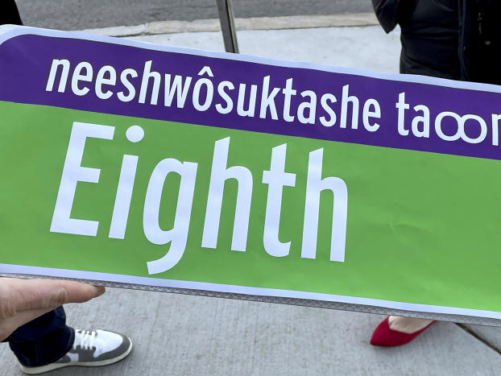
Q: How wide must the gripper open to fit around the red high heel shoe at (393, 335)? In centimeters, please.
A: The red high heel shoe at (393, 335) is roughly 7 cm across.
